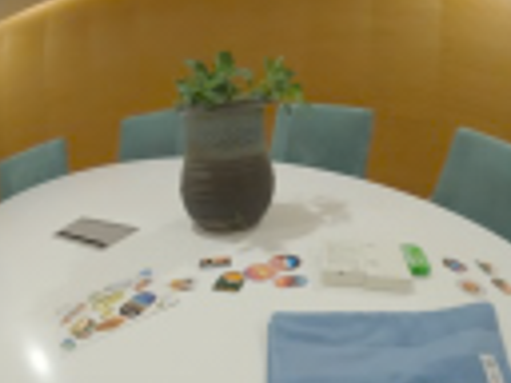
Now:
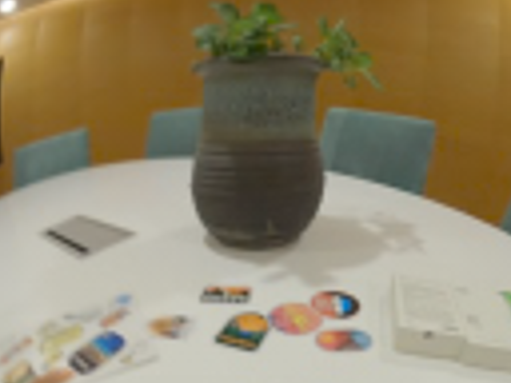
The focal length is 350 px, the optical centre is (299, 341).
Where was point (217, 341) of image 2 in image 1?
[214, 289]
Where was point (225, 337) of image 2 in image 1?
[218, 286]
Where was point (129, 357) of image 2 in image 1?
[161, 304]
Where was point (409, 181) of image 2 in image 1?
[352, 163]
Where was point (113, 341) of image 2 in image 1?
[147, 296]
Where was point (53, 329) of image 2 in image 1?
[100, 295]
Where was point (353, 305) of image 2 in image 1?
[297, 261]
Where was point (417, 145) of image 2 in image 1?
[357, 132]
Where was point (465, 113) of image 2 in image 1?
[409, 93]
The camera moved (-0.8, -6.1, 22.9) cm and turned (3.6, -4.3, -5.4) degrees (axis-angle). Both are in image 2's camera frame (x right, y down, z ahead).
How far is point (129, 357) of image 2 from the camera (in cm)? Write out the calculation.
In image 1: (161, 304)
Lens distortion: too large to triangulate
Depth by eye ~ 31.6 cm
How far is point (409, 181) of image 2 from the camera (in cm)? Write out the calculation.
In image 1: (352, 163)
Lens distortion: too large to triangulate
Depth by eye ~ 118.1 cm
